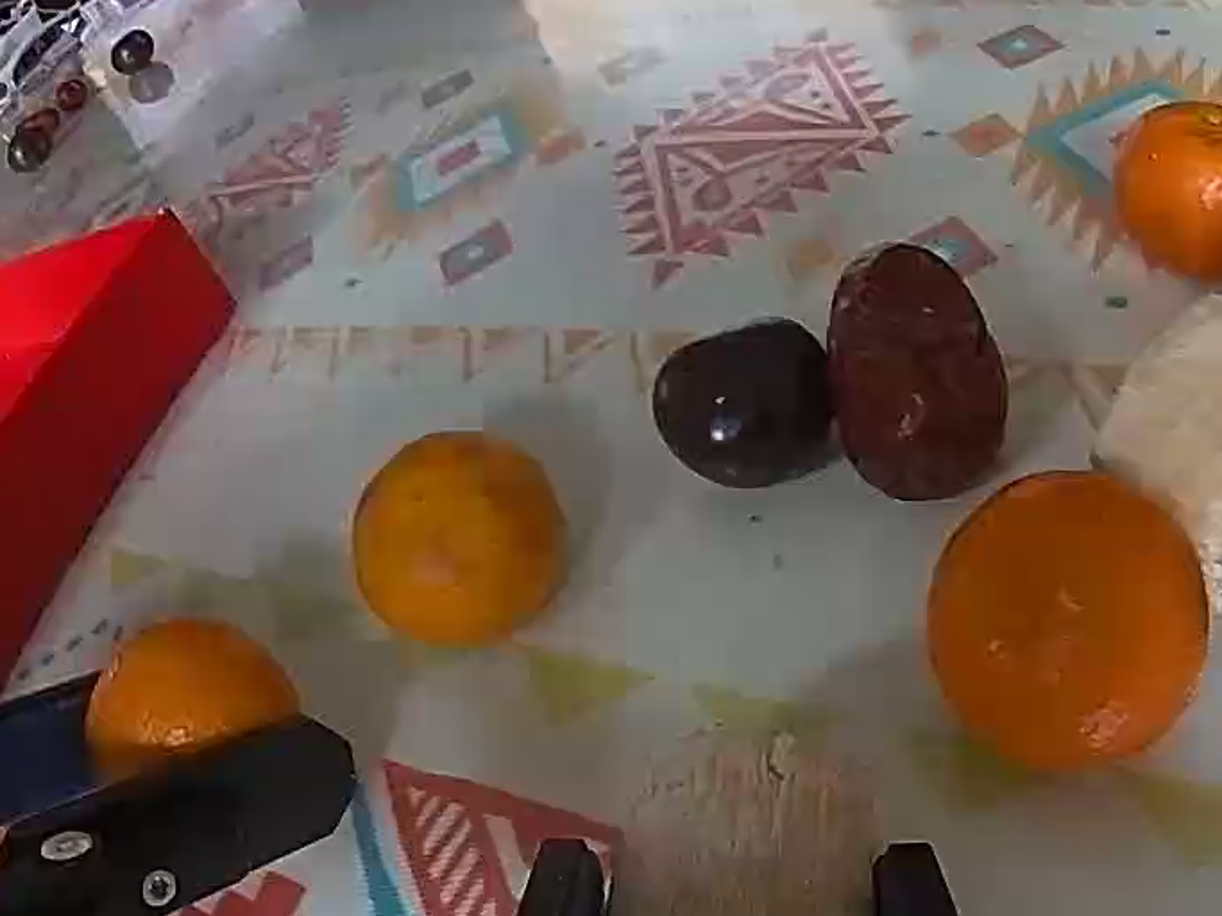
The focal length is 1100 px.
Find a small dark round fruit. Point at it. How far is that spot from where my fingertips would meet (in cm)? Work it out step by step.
Where the fingertips would meet: pixel (732, 890), depth ≈ 12.9 cm
Small dark round fruit: pixel (745, 398), depth ≈ 15.8 cm
Ahead = object depth − fingertip depth = 15.8 − 12.9 = 2.9 cm
Right of the fingertips ≈ 0.2 cm
Down from the fingertips ≈ -6.4 cm
Straight-line distance = √(ahead² + right² + down²) = √(2.9² + 0.2² + (-6.4)²) = 7.0 cm
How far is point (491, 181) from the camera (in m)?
0.27
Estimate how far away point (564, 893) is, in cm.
10.4
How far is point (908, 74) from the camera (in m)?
0.24
